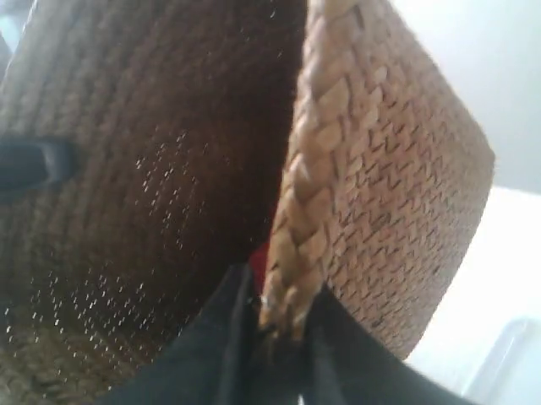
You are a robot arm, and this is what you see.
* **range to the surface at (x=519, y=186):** 0.71 m.
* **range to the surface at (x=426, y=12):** 0.80 m.
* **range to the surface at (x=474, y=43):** 0.77 m.
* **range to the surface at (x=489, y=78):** 0.78 m.
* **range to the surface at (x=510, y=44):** 0.72 m.
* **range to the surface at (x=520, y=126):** 0.77 m.
